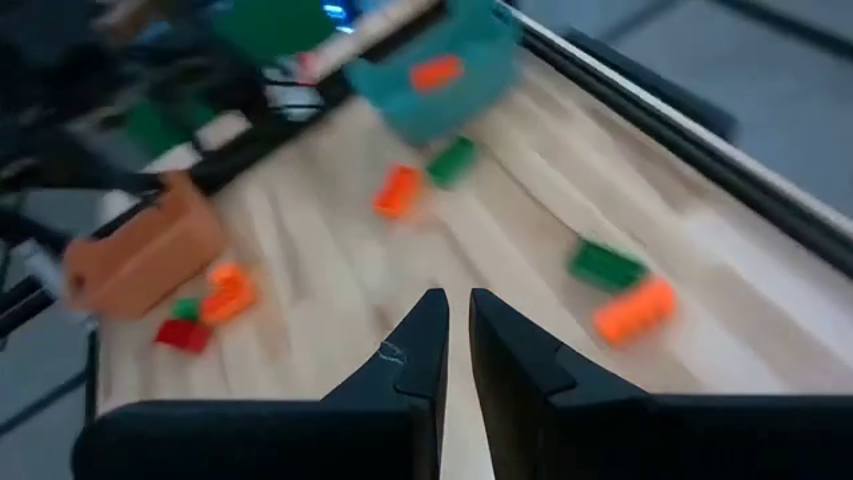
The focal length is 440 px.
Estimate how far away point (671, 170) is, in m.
0.430
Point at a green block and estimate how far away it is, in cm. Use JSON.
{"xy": [603, 267], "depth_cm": 38.4}
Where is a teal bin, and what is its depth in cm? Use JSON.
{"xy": [477, 35], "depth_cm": 61.3}
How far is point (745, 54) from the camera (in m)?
1.460
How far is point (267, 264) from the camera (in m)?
0.565
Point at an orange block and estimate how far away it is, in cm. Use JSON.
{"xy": [641, 308], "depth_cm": 34.5}
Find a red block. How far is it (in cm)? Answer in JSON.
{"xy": [181, 334], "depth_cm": 52.4}
